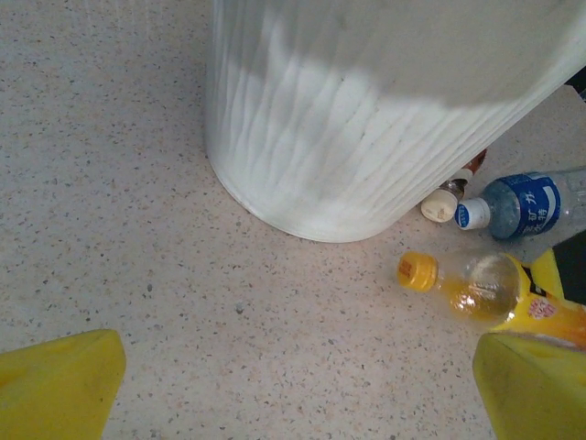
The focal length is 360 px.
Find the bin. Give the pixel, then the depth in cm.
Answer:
[366,119], 18.7 cm

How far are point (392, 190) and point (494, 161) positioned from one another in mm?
292

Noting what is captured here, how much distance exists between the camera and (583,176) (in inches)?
14.06

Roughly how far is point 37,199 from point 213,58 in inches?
6.45

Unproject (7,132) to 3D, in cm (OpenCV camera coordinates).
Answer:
(-22.5, -6.9, 27.9)

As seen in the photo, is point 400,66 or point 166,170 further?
point 166,170

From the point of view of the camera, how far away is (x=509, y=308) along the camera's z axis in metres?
0.253

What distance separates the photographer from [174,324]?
24.0cm

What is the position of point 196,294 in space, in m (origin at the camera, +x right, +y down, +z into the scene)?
(-0.069, 0.054, 0.255)

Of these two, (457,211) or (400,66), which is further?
(457,211)

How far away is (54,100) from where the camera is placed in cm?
30.7

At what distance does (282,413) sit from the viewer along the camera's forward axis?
0.754 ft

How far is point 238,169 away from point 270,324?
0.119m

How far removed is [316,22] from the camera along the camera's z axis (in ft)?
0.516

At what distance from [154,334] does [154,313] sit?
1.4 cm

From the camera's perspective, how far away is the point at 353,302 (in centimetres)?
28.9

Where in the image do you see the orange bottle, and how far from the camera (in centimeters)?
(494,293), 26.1 centimeters

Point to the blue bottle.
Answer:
(526, 203)

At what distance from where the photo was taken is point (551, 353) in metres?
0.077

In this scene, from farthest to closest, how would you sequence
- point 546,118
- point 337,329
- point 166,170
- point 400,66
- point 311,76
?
point 546,118 > point 166,170 > point 337,329 > point 311,76 > point 400,66
